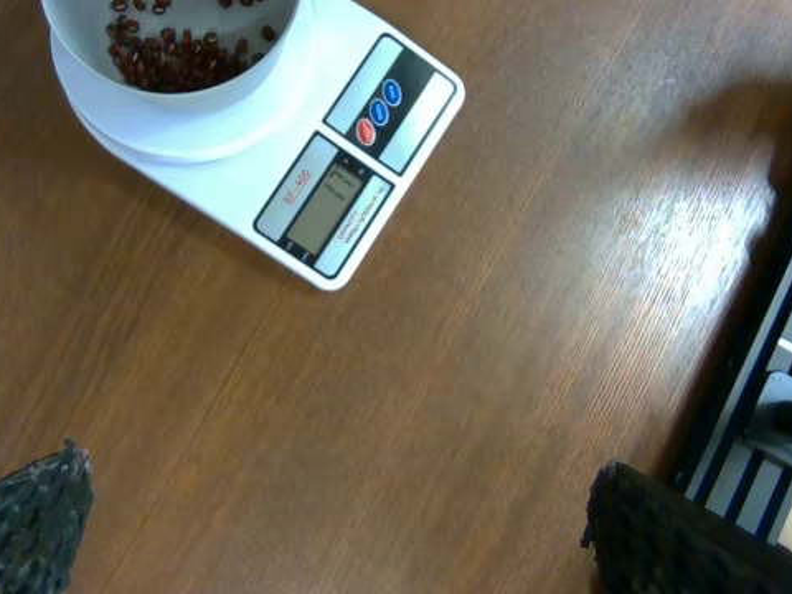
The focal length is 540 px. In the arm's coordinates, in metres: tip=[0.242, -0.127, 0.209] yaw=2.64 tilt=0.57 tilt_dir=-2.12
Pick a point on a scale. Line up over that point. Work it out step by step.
Scale: pixel (348, 165)
Spot straight below the gripper: (336, 399)
Offset right in the image ~ 0.005 m
Offset up in the image ~ 0.134 m
Image right, in the arm's axes = (cos(yaw), sin(yaw)) = (cos(2.64), sin(2.64)) = (-0.877, 0.481)
Image up, in the arm's axes = (-sin(yaw), cos(yaw)) = (-0.481, -0.877)
Move = offset right * image right + offset up * image up = 0.005 * (-0.877, 0.481) + 0.134 * (-0.481, -0.877) = (-0.069, -0.115) m
Goal = tip + move = (0.242, -0.127) + (-0.069, -0.115) = (0.173, -0.242) m
Length of the move = sqrt((-0.069)**2 + (-0.115)**2) = 0.134 m
Already lined up (within 0.02 m)? 0.134 >= 0.02, so no
